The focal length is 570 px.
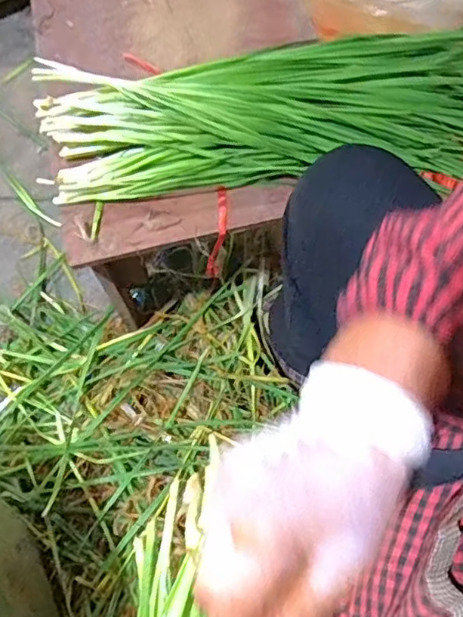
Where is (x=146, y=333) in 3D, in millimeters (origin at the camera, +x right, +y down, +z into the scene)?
(-120, 37, 818)

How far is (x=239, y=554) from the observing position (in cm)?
23.3

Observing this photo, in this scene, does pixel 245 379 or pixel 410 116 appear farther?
pixel 245 379

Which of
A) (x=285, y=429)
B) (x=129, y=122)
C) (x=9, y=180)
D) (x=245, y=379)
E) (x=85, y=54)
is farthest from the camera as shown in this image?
(x=9, y=180)

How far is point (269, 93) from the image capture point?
1.953 feet

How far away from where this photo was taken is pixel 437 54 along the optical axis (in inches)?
25.72

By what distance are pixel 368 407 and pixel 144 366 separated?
0.574 m

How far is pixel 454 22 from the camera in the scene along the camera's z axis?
812 millimetres

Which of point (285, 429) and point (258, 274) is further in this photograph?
point (258, 274)

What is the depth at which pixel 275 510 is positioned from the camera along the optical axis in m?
0.236

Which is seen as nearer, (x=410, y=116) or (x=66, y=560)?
(x=410, y=116)

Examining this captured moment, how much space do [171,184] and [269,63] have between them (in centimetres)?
17.0

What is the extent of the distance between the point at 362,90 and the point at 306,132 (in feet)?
0.283

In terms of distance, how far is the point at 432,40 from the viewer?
66.2 centimetres

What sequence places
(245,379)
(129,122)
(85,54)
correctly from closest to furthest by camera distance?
(129,122) → (85,54) → (245,379)

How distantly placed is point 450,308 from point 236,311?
593mm

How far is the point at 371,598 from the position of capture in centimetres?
35.7

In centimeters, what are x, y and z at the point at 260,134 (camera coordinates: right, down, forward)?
(3.0, -17.6, 58.7)

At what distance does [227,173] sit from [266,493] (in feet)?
1.355

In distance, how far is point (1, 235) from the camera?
37.35 inches

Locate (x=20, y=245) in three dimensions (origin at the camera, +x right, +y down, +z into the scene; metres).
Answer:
(-0.339, -0.101, 0.941)

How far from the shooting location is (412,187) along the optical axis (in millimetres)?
464

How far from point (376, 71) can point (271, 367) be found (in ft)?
1.293
